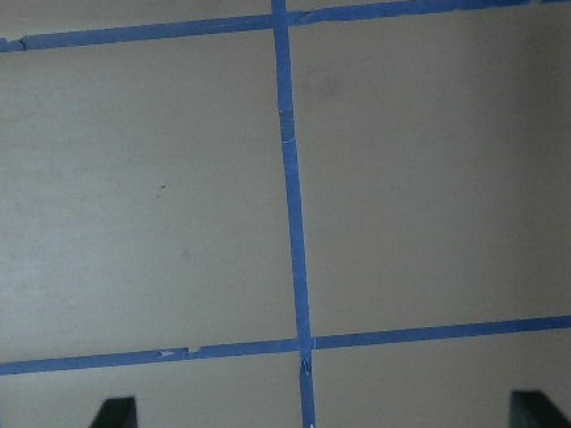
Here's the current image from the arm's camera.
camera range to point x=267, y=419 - 48 cm
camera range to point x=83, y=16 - 41 cm
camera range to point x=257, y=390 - 48 cm
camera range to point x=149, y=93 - 43 cm
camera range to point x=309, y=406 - 48 cm
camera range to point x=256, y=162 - 44 cm
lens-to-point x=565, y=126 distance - 44 cm
